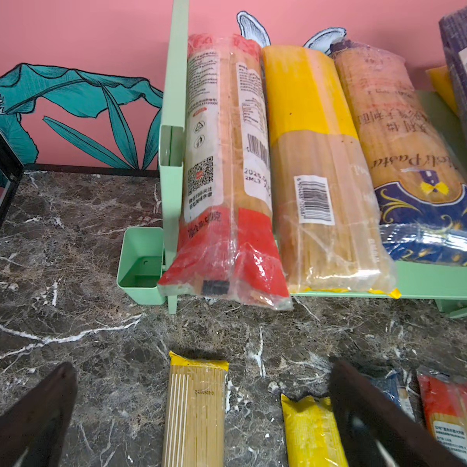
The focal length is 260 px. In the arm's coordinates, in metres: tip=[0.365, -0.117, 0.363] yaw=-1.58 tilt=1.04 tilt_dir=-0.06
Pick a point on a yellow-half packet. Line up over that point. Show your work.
Yellow-half packet: at (194, 427)
Going straight down, the gripper lands at: (178, 398)
Gap right in the picture ≈ 0.023 m
Gap up in the picture ≈ -0.031 m
Picture right, in the arm's axes = (cos(yaw), sin(yaw)) = (cos(-1.58), sin(-1.58)) = (-0.009, -1.000)
Picture up, in the arm's axes = (-sin(yaw), cos(yaw)) = (1.000, -0.009)
Move = gap right · picture right + gap up · picture up = 0.023 · (-0.009, -1.000) + (-0.031) · (1.000, -0.009) = (-0.031, -0.023) m
New position = tip + move = (0.365, -0.117) + (-0.031, -0.023) = (0.334, -0.140) m
Length of the move = √((-0.031)² + (-0.023)²) = 0.039 m
Lined up before the move (within 0.02 m)? 0.039 ≥ 0.02, so no
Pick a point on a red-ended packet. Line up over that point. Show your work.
Red-ended packet: at (227, 263)
Going straight down, the gripper lands at: (178, 398)
Gap right in the picture ≈ 0.020 m
Gap up in the picture ≈ 0.057 m
Picture right, in the arm's axes = (cos(yaw), sin(yaw)) = (cos(-1.58), sin(-1.58)) = (-0.009, -1.000)
Picture up, in the arm's axes = (-sin(yaw), cos(yaw)) = (1.000, -0.009)
Move = gap right · picture right + gap up · picture up = 0.020 · (-0.009, -1.000) + 0.057 · (1.000, -0.009) = (0.057, -0.021) m
New position = tip + move = (0.365, -0.117) + (0.057, -0.021) = (0.422, -0.138) m
Length of the move = √(0.057² + (-0.021)²) = 0.061 m
Lined up before the move (within 0.02 m)? 0.061 ≥ 0.02, so no
